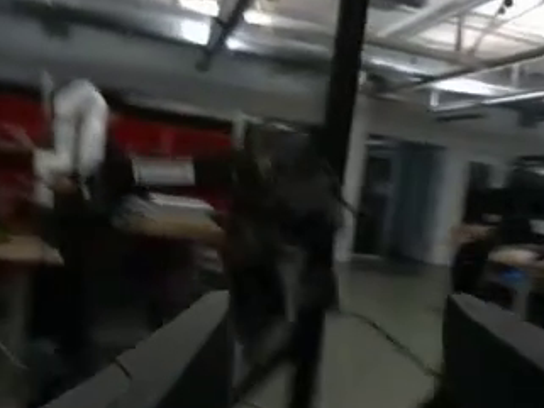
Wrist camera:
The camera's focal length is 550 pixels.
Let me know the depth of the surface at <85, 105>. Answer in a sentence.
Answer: It's roughly 8.7 ft from the lens.
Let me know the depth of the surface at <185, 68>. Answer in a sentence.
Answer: It's roughly 17.5 ft from the lens.
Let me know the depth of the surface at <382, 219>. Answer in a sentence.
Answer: It's roughly 21.2 ft from the lens.
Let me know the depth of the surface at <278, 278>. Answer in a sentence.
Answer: It's roughly 2.0 ft from the lens.
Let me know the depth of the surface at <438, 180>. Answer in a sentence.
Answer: It's roughly 20.7 ft from the lens.
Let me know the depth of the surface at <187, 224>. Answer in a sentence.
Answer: It's roughly 9.2 ft from the lens.
